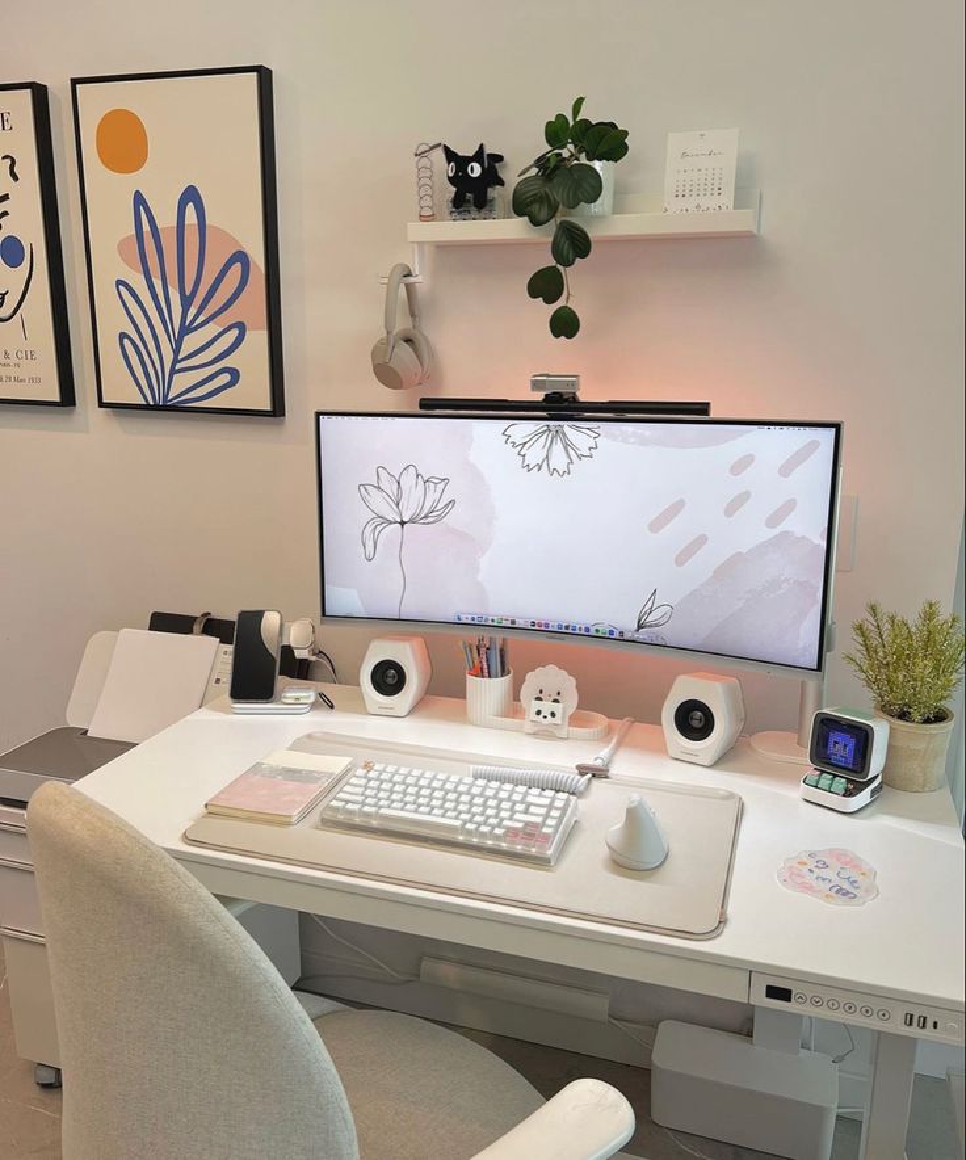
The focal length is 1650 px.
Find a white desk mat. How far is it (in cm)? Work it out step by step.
Location: (508, 878)
Endpoints: (193, 823), (729, 870)
Size in the image = √((729 − 193)² + (870 − 823)²) = 538 px
Actual size ≈ 69.6 cm
Distance from the camera = focal length × actual size / size in the image = 1650 × 69.6 / 538 = 213.5 cm
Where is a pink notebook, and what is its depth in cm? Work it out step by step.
Location: (278, 787)
Endpoints: (208, 811), (351, 763)
Size in the image = √((351 − 208)² + (811 − 763)²) = 151 px
Actual size ≈ 21.1 cm
Distance from the camera = focal length × actual size / size in the image = 1650 × 21.1 / 151 = 230.6 cm
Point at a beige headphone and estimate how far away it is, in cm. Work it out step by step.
Location: (403, 343)
Endpoints: (399, 263), (403, 390)
Size in the image = √((403 − 399)² + (390 − 263)²) = 127 px
Actual size ≈ 20.3 cm
Distance from the camera = focal length × actual size / size in the image = 1650 × 20.3 / 127 = 263.7 cm
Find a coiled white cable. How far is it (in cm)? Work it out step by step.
Location: (534, 778)
Endpoints: (473, 770), (588, 784)
Size in the image = √((588 − 473)² + (784 − 770)²) = 116 px
Actual size ≈ 16.4 cm
Distance from the camera = focal length × actual size / size in the image = 1650 × 16.4 / 116 = 233.3 cm
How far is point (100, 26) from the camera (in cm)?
280.7
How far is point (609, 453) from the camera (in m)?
2.404
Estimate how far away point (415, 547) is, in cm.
255.7
